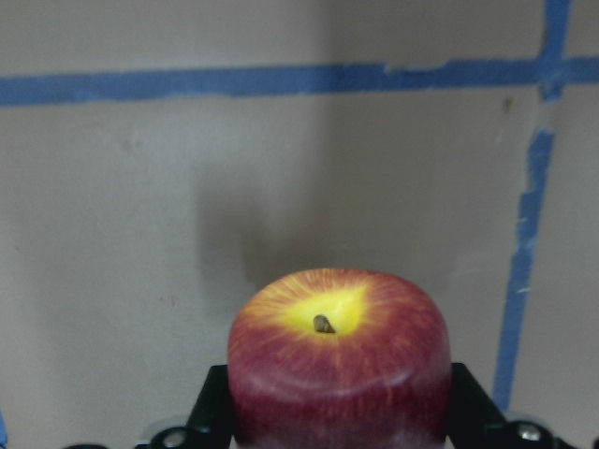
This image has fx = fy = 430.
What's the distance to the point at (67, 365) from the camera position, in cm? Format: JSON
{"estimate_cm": 19.7}
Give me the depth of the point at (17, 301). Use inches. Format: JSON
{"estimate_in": 7.3}
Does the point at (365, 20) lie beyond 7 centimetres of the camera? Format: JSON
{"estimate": true}
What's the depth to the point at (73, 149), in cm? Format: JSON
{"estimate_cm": 16.6}
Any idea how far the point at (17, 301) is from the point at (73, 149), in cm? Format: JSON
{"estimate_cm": 7.3}
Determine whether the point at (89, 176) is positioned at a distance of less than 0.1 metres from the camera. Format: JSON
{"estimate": false}
